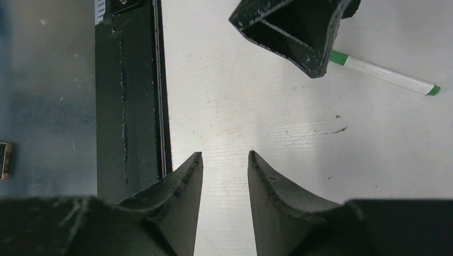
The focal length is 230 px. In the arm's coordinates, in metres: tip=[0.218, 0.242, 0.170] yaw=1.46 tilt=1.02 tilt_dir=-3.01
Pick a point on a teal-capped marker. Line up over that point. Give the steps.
Teal-capped marker: pixel (415, 85)
Where the gripper would land: (270, 155)
Gap right in the image ≈ 0.156 m
Gap up in the image ≈ 0.074 m
Image right, in the arm's axes = (cos(yaw), sin(yaw)) = (cos(1.46), sin(1.46)) = (0.111, 0.994)
Image up, in the arm's axes = (-sin(yaw), cos(yaw)) = (-0.994, 0.111)
Move = gap right × image right + gap up × image up = 0.156 × (0.111, 0.994) + 0.074 × (-0.994, 0.111) = (-0.056, 0.163) m
Target = tip + move = (0.218, 0.242) + (-0.056, 0.163) = (0.162, 0.405) m
Length of the move = √((-0.056)² + 0.163²) = 0.172 m
Already lined up (within 0.02 m)? 0.172 ≥ 0.02, so no
